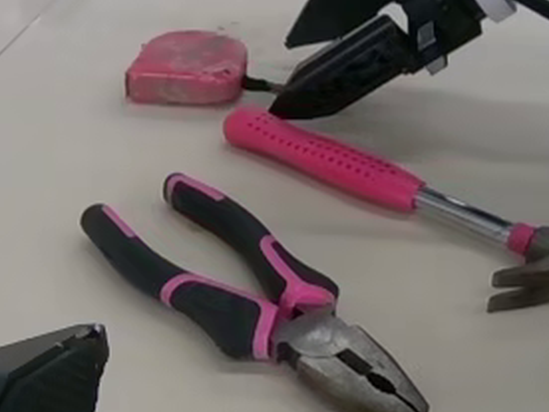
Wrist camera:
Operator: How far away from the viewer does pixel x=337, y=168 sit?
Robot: ~13.3 inches.
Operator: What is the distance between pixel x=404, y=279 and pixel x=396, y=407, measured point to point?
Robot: ~3.3 inches.
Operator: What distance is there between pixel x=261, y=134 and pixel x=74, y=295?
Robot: ~4.6 inches.
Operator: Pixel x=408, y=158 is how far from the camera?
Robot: ~14.7 inches.
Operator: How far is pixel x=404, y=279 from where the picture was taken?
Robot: ~11.9 inches.
